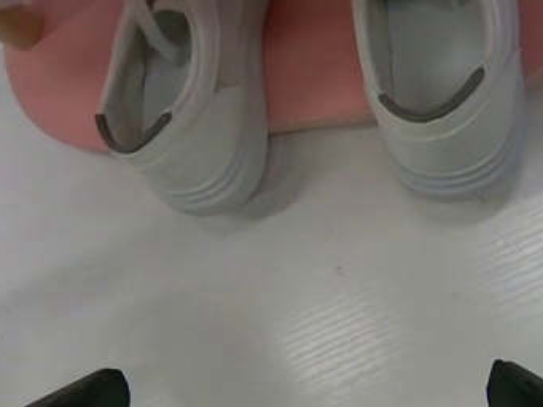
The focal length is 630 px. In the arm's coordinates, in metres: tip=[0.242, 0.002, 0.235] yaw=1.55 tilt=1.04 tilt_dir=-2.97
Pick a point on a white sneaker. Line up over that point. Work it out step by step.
White sneaker: at (182, 113)
Spot straight below the gripper: (444, 380)
Offset right in the picture ≈ -0.100 m
Offset up in the picture ≈ 0.124 m
Picture right, in the arm's axes = (cos(yaw), sin(yaw)) = (cos(1.55), sin(1.55)) = (0.021, 1.000)
Picture up, in the arm's axes = (-sin(yaw), cos(yaw)) = (-1.000, 0.021)
Move = offset right × picture right + offset up × picture up = -0.100 × (0.021, 1.000) + 0.124 × (-1.000, 0.021) = (-0.126, -0.097) m
Target = tip + move = (0.242, 0.002) + (-0.126, -0.097) = (0.116, -0.095) m
Length of the move = √((-0.126)² + (-0.097)²) = 0.159 m
Lined up before moving (within 0.02 m)? 0.159 ≥ 0.02, so no
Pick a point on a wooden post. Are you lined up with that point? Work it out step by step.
Wooden post: at (15, 26)
Spot straight below the gripper: (444, 380)
Offset right in the picture ≈ -0.254 m
Offset up in the picture ≈ 0.228 m
Picture right, in the arm's axes = (cos(yaw), sin(yaw)) = (cos(1.55), sin(1.55)) = (0.021, 1.000)
Picture up, in the arm's axes = (-sin(yaw), cos(yaw)) = (-1.000, 0.021)
Move = offset right × picture right + offset up × picture up = -0.254 × (0.021, 1.000) + 0.228 × (-1.000, 0.021) = (-0.233, -0.249) m
Target = tip + move = (0.242, 0.002) + (-0.233, -0.249) = (0.009, -0.247) m
Length of the move = √((-0.233)² + (-0.249)²) = 0.341 m
Lined up (within 0.02 m)? 0.341 ≥ 0.02, so no
